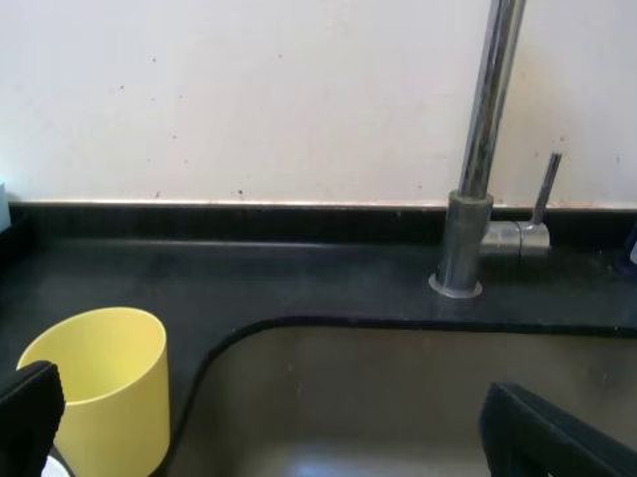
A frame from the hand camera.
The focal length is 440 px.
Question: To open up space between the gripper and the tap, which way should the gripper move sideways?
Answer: Left

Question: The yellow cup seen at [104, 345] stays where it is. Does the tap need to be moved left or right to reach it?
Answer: Left

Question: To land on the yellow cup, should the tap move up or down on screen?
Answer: Down

